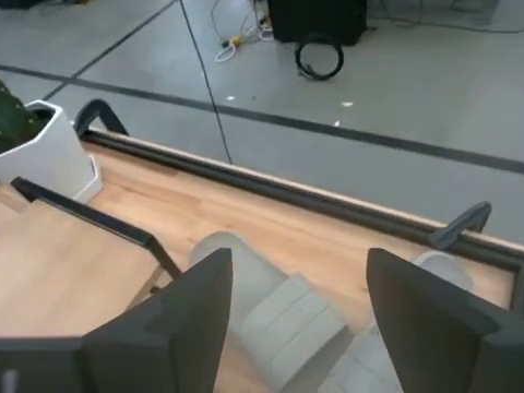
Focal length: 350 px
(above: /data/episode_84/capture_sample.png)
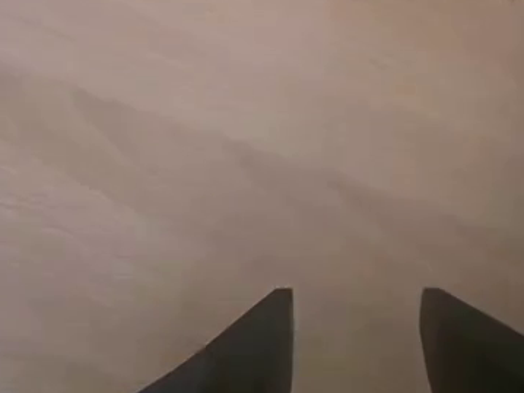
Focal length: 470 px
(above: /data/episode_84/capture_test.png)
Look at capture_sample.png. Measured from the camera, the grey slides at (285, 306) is 1 ft away.
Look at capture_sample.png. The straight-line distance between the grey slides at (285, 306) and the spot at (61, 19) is 15 ft.
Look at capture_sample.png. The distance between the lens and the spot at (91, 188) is 2 ft.
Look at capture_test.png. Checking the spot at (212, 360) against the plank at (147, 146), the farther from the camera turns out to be the plank at (147, 146).
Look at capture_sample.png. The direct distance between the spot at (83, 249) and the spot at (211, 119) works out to 6 ft.
